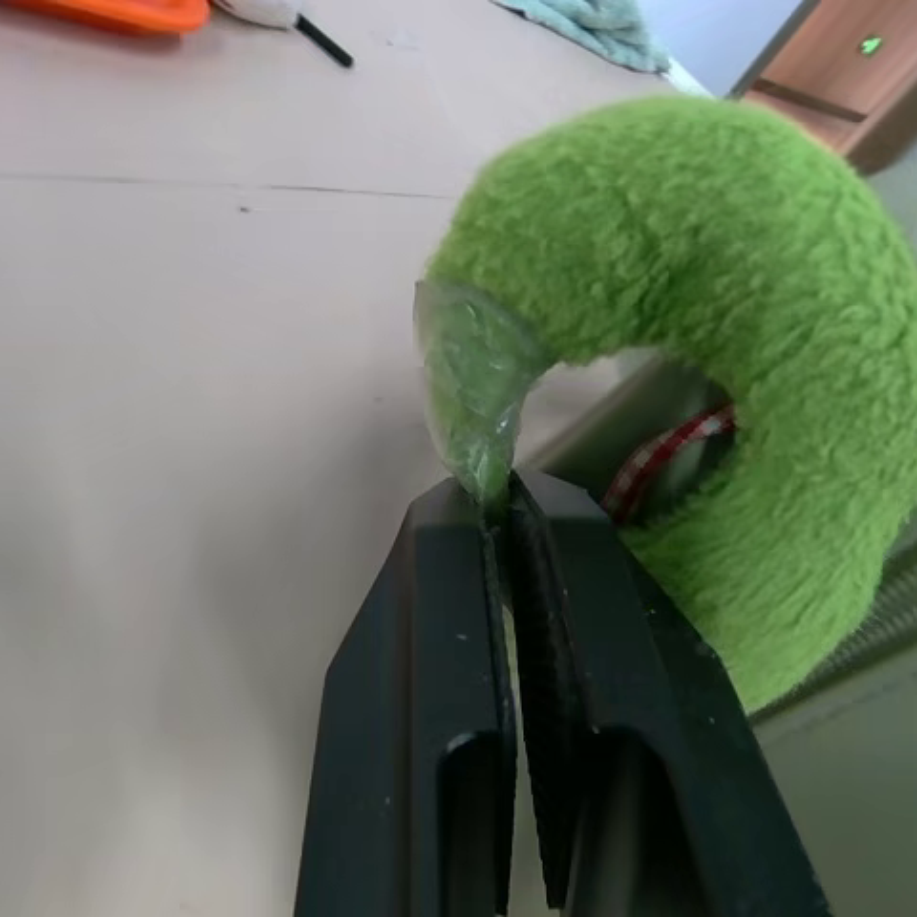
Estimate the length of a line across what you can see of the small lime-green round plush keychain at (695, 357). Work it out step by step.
Actual span ≈ 5.8 cm
Opposite edges: (473, 184), (904, 521)
Apparent span = √((904 - 473)² + (521 - 184)²) = 547 px
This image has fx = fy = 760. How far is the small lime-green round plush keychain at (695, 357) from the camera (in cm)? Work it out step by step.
Distance = focal length × actual span / apparent span = 760 × 5.8 / 547 = 8.1 cm
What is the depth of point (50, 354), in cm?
18.1
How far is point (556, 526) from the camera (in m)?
0.080
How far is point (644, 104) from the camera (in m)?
0.081
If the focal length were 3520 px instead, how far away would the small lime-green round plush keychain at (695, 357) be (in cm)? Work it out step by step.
Distance = focal length × actual span / apparent span = 3520 × 5.8 / 547 = 37.3 cm
